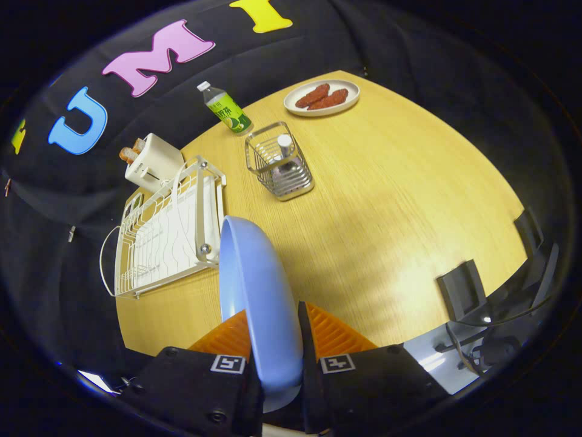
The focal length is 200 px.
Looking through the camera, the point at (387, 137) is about 12.0 inches away.
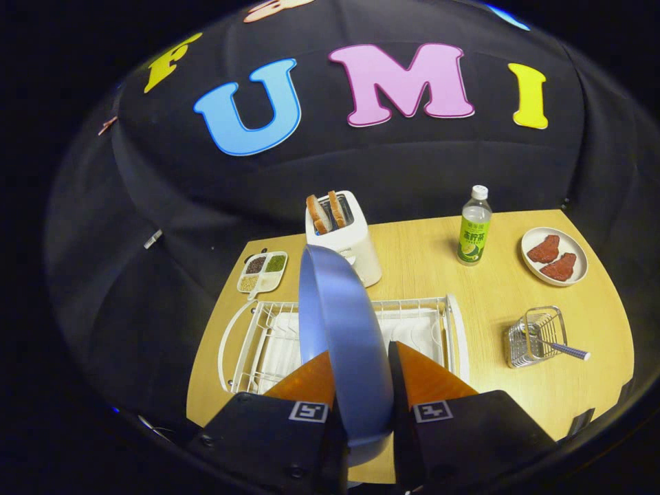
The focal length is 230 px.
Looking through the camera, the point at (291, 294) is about 22.0 inches away.
